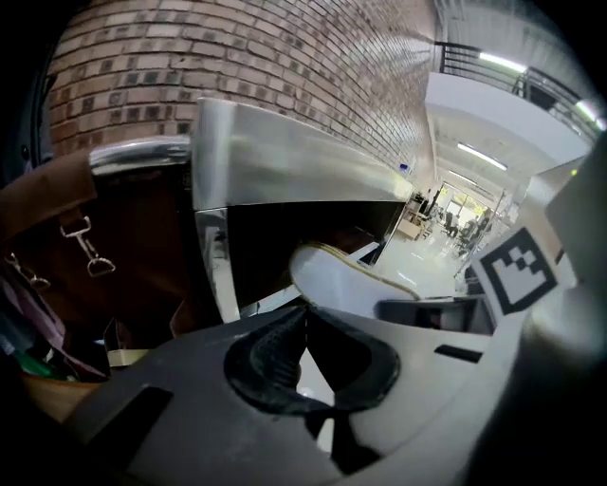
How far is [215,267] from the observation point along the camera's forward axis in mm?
129

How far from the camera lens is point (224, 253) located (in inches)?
5.10

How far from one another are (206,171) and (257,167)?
0.04 metres

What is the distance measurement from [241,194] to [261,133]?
2.04 inches

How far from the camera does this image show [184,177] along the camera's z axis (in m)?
0.08

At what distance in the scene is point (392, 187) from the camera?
1.134ft

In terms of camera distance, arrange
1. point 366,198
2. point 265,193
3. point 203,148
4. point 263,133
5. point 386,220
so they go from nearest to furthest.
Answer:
point 203,148, point 263,133, point 265,193, point 366,198, point 386,220

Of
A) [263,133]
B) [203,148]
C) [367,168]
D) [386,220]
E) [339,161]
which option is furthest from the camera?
[386,220]

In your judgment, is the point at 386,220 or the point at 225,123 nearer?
the point at 225,123

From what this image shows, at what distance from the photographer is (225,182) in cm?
9.7

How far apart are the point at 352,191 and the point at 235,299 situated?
238mm

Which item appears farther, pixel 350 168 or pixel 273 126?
pixel 350 168

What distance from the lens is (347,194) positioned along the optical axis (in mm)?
215

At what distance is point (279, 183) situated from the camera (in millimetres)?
130

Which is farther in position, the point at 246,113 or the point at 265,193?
the point at 265,193

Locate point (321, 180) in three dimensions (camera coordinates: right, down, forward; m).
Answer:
(0.019, -0.072, 0.164)

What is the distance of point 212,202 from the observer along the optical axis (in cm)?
9.8

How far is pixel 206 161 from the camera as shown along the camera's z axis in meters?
0.08

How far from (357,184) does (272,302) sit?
29.1cm

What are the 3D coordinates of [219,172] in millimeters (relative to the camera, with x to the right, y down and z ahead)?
(-63, -51, 91)

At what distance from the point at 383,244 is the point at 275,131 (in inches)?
32.44

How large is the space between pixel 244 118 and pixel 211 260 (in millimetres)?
125

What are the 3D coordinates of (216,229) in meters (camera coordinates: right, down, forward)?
(-0.076, -0.010, 0.112)
